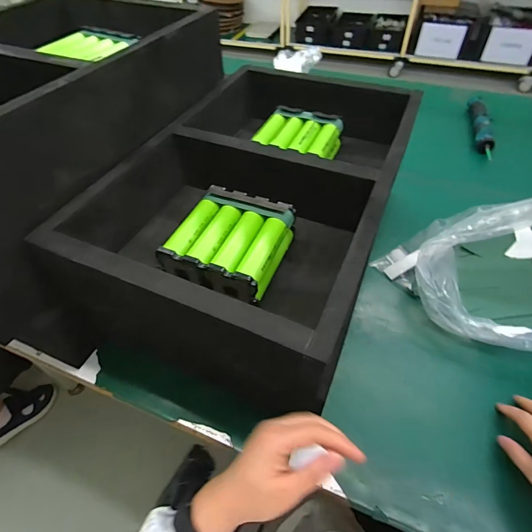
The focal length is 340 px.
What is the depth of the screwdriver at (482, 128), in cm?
93.5
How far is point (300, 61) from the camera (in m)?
1.120
